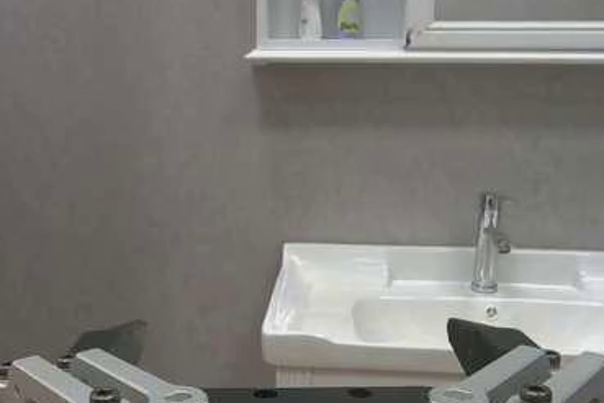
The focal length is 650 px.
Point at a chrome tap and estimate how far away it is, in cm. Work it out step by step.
Location: (493, 241)
Edges: (489, 291), (498, 195)
Apparent size = √((498 − 489)² + (291 − 195)²) = 96 px
Physical size ≈ 18.9 cm
Depth = focal length × physical size / apparent size = 650 × 18.9 / 96 = 128.0 cm
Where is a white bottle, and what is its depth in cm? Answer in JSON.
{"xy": [311, 28], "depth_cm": 123.8}
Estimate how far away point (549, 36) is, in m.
1.14
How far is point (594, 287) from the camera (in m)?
1.23
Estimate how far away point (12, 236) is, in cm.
142.5
